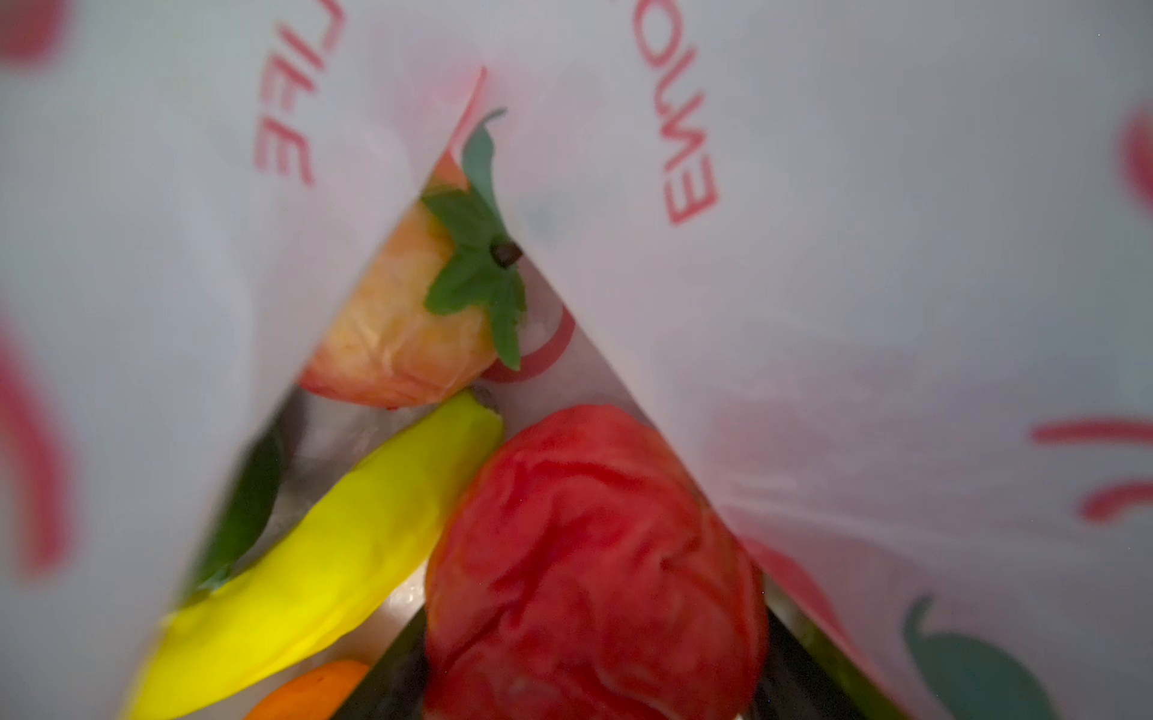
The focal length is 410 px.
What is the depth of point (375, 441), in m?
0.12
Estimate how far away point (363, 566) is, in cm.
9.6
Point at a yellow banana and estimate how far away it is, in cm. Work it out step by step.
Location: (280, 592)
Edge pixels: (285, 534), (357, 626)
Apparent span = √((357 - 285)² + (626 - 534)²) = 117 px
Actual span ≈ 2.8 cm
Distance from the camera = focal length × actual span / apparent span = 410 × 2.8 / 117 = 9.8 cm
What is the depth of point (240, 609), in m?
0.10
